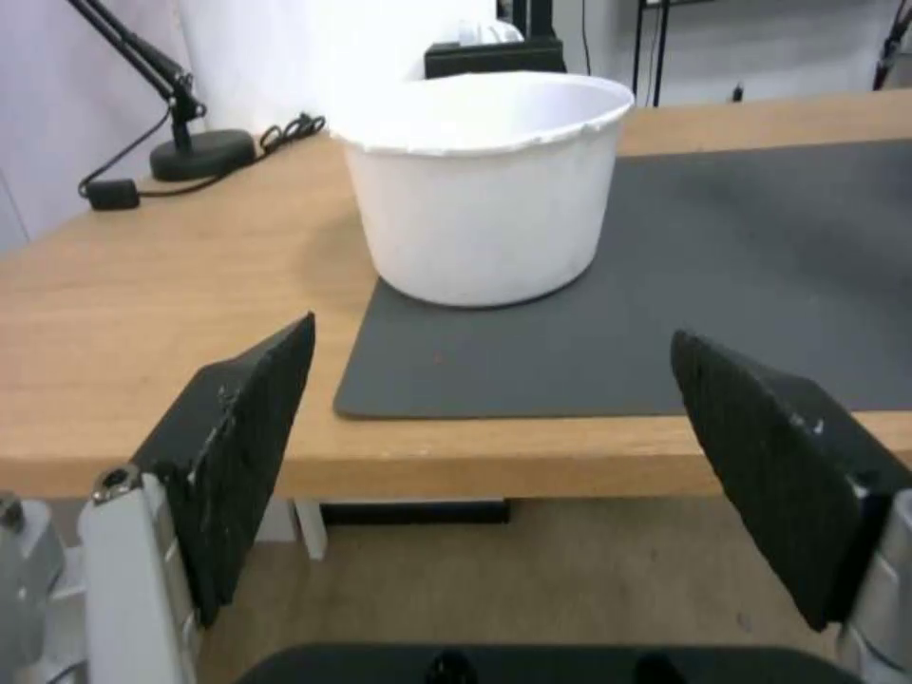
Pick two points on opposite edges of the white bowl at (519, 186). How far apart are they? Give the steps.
True size ≈ 18.2 cm
Endpoints: (357, 196), (610, 182)
Apparent size = √((610 - 357)² + (196 - 182)²) = 253 px
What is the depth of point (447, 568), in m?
1.106
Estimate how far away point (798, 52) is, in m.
2.723
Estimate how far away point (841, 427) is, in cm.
8.4
